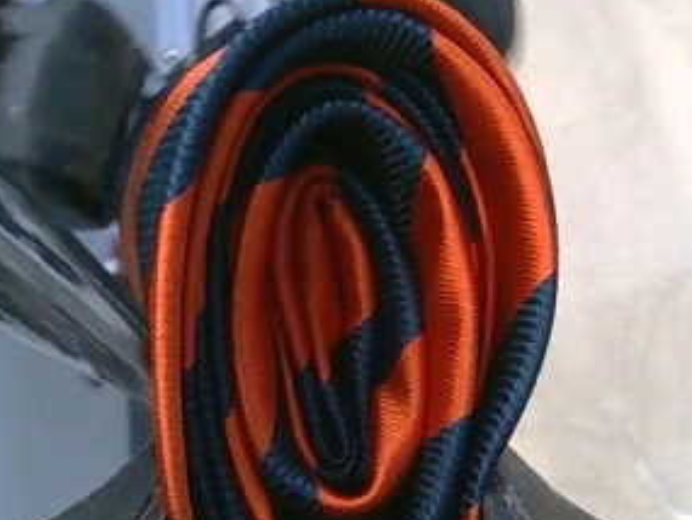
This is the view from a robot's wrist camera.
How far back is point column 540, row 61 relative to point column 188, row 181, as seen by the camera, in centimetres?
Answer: 29.0 centimetres
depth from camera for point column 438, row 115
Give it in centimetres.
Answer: 11.1 centimetres
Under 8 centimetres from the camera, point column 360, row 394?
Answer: no
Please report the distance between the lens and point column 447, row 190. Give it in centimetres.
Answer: 11.0 centimetres
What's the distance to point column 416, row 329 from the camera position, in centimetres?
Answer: 11.0 centimetres
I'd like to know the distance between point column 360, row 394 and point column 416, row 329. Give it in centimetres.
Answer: 1.0 centimetres
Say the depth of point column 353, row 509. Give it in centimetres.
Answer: 10.4 centimetres
